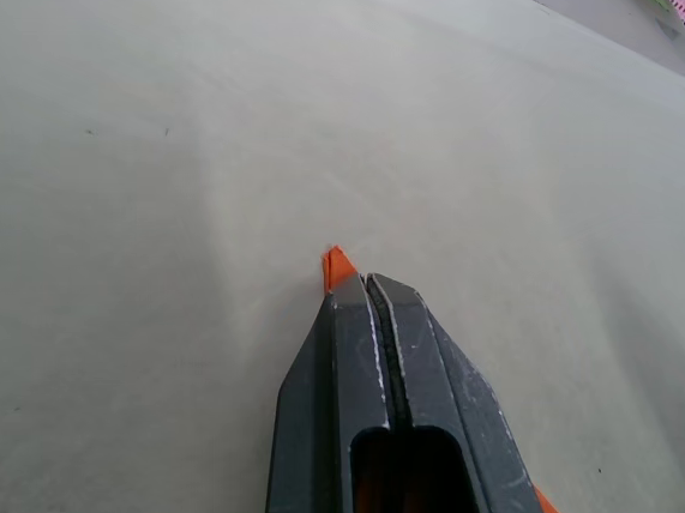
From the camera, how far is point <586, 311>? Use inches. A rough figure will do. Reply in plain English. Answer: Seen from the camera, point <586, 311> lies at a depth of 6 in.
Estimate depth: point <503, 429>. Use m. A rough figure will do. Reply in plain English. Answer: From the viewpoint of this photo, point <503, 429> is 0.06 m away.
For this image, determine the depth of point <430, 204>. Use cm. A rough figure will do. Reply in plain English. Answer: Looking through the camera, point <430, 204> is about 14 cm away.
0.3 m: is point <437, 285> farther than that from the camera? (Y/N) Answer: N
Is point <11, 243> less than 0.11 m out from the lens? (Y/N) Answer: Y
